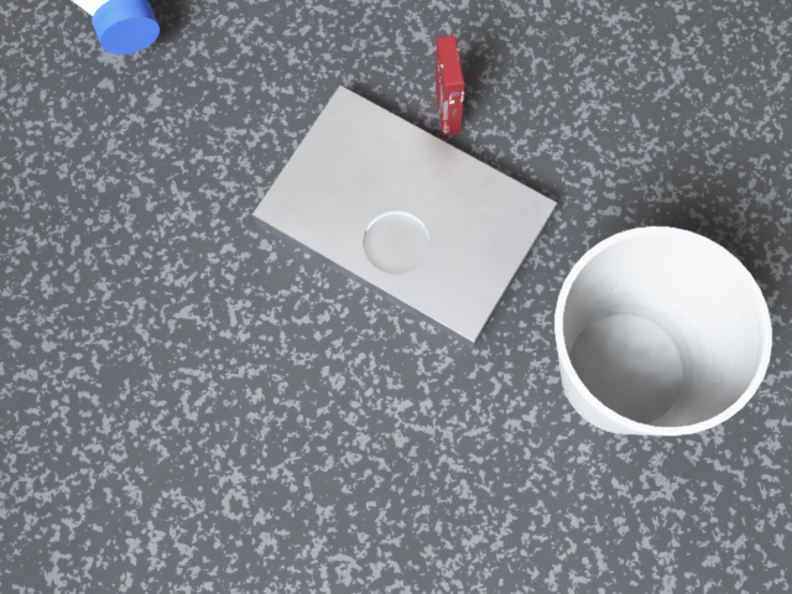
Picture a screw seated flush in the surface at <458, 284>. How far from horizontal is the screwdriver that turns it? About 90°
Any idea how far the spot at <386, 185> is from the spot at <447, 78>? About 6.2 centimetres
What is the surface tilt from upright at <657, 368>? About 90°
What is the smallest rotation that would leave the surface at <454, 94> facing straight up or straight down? About 90°
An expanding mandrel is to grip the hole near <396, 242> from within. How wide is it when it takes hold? About 3.2 centimetres
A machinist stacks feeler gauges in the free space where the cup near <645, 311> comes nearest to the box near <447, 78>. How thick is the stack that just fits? About 10.6 centimetres
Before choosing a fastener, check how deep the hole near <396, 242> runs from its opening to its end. About 0.4 centimetres
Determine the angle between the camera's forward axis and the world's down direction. About 16°
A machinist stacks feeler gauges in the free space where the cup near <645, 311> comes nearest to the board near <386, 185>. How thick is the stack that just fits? About 3.4 centimetres
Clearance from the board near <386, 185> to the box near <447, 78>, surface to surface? About 0.7 centimetres
